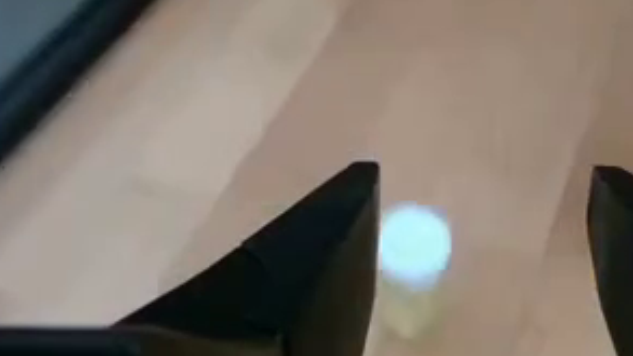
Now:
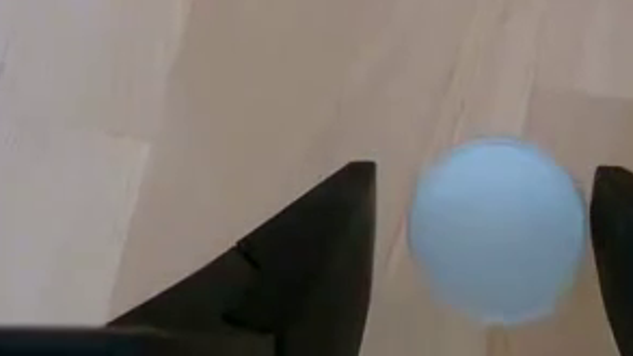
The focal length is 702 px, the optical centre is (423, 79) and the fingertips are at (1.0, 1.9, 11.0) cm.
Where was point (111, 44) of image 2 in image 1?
[205, 145]
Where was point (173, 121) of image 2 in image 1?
[230, 195]
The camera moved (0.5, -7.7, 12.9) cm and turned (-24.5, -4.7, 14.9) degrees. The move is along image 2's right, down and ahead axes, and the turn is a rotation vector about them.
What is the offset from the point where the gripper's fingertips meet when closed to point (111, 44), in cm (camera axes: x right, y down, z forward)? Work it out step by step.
In image 1: (205, 145)
Lens distortion: small
Without the rotation = (205, 145) rotated by (24.5, 4.7, -14.9) degrees = (245, -110)
Disparity in y = -110 - 44 = -154 px
Pixels from centre = -110 - 79 = -189 px
Depth = (focal length × move down - pixels from centre × move ahead) / disparity = (702 × (-7.7) - (-189) × 12.9) / (-154) = (-5405.4 - (-2438.1)) / (-154) = -2967.3 / (-154) = 19.3 cm
Right of the camera = (x - centre x) × depth / focal length = (111 - 423) × 19.3 / 702 = -8.6 cm
Down from the camera = (y - centre y) × depth / focal length = (44 - 79) × 19.3 / 702 = -1.0 cm
Offset = (right, down, depth) - fingertips = (-8.6, -1.0, 19.3) - (1.0, 1.9, 11.0) = (-9.6, -2.9, 8.3) cm
If I closed now, would that point be between the fingertips? no
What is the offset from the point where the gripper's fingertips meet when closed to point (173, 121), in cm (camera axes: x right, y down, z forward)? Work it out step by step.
In image 1: (230, 195)
Lens distortion: small
Without the rotation = (230, 195) rotated by (24.5, 4.7, -14.9) degrees = (286, -68)
Disparity in y = -68 - 121 = -189 px
Pixels from centre = -68 - 79 = -147 px
Depth = (focal length × move down - pixels from centre × move ahead) / disparity = (702 × (-7.7) - (-147) × 12.9) / (-189) = (-5405.4 - (-1896.3)) / (-189) = -3509.1 / (-189) = 18.6 cm
Right of the camera = (x - centre x) × depth / focal length = (173 - 423) × 18.6 / 702 = -6.6 cm
Down from the camera = (y - centre y) × depth / focal length = (121 - 79) × 18.6 / 702 = 1.1 cm
Offset = (right, down, depth) - fingertips = (-6.6, 1.1, 18.6) - (1.0, 1.9, 11.0) = (-7.6, -0.8, 7.6) cm
If I closed now, would that point be between the fingertips? no
